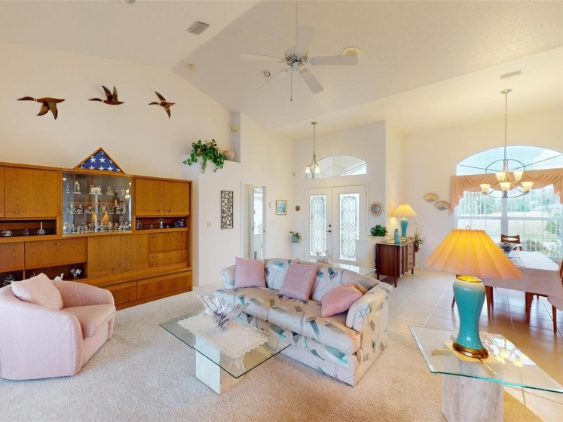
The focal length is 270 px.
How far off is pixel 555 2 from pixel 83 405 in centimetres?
571

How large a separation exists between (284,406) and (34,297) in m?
2.39

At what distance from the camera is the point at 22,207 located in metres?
3.03

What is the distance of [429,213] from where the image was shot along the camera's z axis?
658 cm

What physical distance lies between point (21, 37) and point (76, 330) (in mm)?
3725

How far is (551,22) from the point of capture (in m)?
3.13

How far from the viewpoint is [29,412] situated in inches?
73.3

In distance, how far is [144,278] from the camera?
4134 millimetres

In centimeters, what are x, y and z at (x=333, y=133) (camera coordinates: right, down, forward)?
(128, -193, 677)

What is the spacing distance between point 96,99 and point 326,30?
3.55 meters

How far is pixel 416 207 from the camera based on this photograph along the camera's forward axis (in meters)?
6.75

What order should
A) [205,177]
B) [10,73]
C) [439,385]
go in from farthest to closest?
[205,177], [10,73], [439,385]

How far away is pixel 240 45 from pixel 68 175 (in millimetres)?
3055

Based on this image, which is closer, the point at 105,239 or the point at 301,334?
the point at 301,334

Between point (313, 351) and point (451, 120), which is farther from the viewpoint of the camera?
point (451, 120)

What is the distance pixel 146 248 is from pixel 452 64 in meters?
5.33

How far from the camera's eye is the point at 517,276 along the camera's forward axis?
71.0 inches

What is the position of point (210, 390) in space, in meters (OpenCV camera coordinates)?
(-0.58, 1.47, 2.16)

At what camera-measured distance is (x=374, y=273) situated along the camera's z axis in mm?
5594

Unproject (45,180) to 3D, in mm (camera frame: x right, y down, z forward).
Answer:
(-2941, -379, 3211)

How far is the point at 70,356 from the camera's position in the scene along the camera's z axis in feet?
7.32

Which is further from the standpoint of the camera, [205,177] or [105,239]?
[205,177]

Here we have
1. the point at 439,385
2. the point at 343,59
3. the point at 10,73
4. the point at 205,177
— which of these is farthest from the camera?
the point at 205,177
